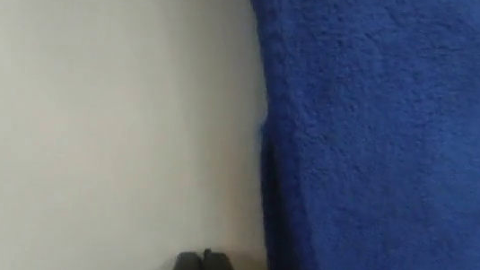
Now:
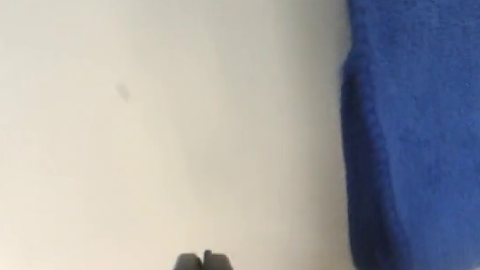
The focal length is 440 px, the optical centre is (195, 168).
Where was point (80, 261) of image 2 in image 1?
out of view
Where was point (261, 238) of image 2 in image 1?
out of view
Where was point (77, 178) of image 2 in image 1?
out of view
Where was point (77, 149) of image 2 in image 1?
out of view
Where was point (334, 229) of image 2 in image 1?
out of view
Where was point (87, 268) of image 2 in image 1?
out of view
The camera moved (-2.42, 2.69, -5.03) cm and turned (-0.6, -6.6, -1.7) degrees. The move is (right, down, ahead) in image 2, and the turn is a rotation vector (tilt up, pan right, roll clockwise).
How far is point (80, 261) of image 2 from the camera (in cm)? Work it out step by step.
Match in image 1: out of view, so can't triangulate
Estimated depth ≈ 16.5 cm
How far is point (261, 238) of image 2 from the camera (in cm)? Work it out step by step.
Match in image 1: out of view, so can't triangulate
Estimated depth ≈ 18.3 cm
